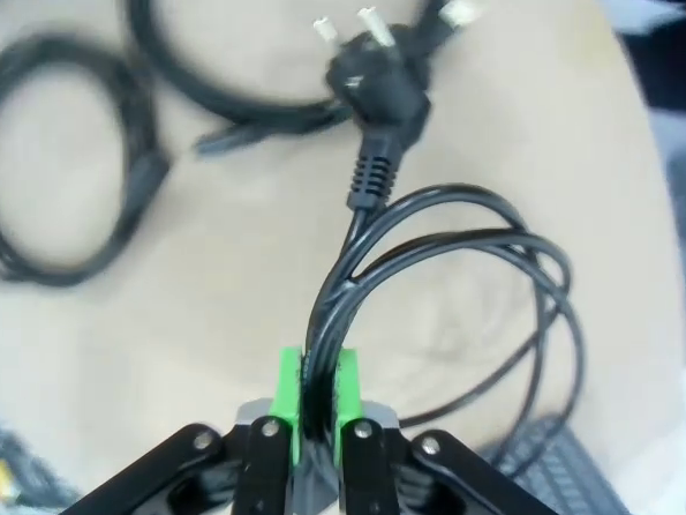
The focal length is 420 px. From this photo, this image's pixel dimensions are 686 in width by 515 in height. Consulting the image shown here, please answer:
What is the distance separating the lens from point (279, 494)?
0.264ft

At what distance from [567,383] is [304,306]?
214 millimetres

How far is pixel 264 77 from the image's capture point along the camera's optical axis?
20.3 cm

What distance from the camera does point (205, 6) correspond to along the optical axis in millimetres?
186

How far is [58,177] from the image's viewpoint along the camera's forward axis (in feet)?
0.710

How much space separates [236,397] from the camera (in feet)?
0.912

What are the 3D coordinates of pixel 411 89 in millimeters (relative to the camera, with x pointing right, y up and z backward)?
(26, 64, -151)

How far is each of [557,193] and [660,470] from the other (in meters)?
0.413

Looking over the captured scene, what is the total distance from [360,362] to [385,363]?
1.7 cm

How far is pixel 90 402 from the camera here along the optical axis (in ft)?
0.922

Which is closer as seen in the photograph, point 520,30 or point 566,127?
point 520,30

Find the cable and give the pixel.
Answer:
(445, 243)

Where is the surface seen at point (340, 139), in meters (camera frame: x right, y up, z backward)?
(-0.001, 0.063, -0.216)

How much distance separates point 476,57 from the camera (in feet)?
0.659

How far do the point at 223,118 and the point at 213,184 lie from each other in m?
0.037

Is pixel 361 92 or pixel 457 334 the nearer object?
pixel 361 92

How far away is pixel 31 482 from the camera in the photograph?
332 millimetres

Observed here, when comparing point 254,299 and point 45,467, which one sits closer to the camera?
point 254,299
